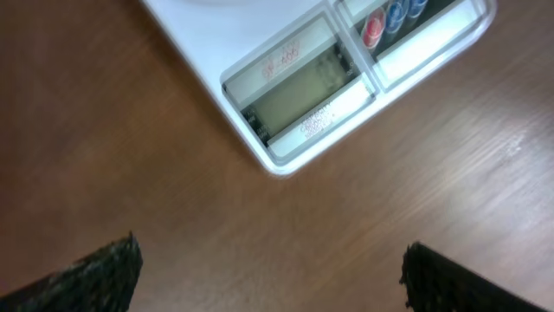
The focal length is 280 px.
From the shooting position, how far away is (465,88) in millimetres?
176

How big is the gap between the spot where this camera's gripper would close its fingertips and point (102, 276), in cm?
5.0

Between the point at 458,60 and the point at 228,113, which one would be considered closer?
the point at 228,113

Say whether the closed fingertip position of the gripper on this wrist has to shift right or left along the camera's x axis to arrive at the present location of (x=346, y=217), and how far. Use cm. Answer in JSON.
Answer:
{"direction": "right", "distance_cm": 4.6}

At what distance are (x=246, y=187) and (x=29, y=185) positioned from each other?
135mm

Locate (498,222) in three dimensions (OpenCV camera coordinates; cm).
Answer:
(14.7, 4.4, 18.6)

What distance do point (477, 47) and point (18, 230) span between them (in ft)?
1.021

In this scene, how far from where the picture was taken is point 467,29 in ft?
0.516

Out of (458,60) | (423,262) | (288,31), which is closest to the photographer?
(423,262)

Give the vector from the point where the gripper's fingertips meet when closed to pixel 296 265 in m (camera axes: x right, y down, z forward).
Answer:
(0.013, 0.038, 0.089)

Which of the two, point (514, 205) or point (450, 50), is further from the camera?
point (514, 205)

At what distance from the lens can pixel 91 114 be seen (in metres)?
0.171

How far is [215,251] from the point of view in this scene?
0.595 ft

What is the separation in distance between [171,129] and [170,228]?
0.206 feet

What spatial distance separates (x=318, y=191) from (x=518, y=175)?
0.133m

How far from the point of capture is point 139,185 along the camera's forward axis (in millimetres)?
176

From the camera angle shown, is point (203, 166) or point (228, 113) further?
point (203, 166)

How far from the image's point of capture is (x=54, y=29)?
0.543 ft

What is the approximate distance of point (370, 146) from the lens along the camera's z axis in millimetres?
178

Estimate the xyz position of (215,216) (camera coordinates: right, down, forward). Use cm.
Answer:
(-3.9, 3.8, 17.9)

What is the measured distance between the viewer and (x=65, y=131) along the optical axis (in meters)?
0.171

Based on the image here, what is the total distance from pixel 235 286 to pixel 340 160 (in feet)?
0.351

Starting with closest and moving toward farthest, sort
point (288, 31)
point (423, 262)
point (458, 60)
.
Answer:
point (423, 262)
point (288, 31)
point (458, 60)

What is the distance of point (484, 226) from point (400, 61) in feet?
0.411

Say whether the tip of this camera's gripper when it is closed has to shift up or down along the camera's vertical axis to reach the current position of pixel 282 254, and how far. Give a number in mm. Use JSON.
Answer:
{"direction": "down", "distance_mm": 30}

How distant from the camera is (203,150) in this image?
17.5 cm

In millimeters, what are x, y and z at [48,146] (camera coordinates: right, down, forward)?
(-142, -6, 172)
